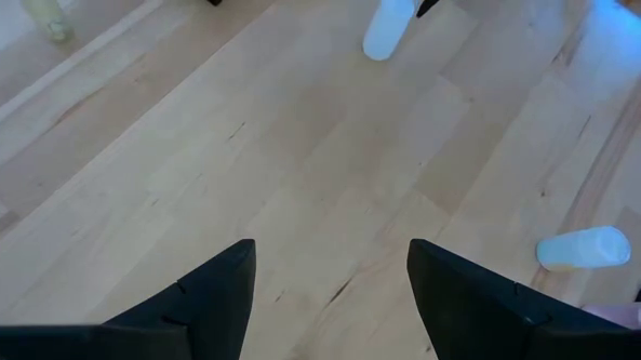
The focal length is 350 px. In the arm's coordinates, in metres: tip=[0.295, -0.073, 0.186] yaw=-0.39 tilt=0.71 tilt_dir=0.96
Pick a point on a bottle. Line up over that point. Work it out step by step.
Bottle: at (387, 39)
Spot straight below the gripper: (267, 297)
Offset right in the picture ≈ 0.108 m
Offset up in the picture ≈ 0.245 m
Picture right, in the arm's axes = (cos(yaw), sin(yaw)) = (cos(-0.39), sin(-0.39)) = (0.925, -0.380)
Picture up, in the arm's axes = (-sin(yaw), cos(yaw)) = (0.380, 0.925)
Move = offset right · picture right + offset up · picture up = 0.108 · (0.925, -0.380) + 0.245 · (0.380, 0.925) = (0.193, 0.186) m
Goal = tip + move = (0.295, -0.073) + (0.193, 0.186) = (0.488, 0.113) m
Length of the move = √(0.193² + 0.186²) = 0.268 m
Lined up already (within 0.02 m)? 0.268 ≥ 0.02, so no
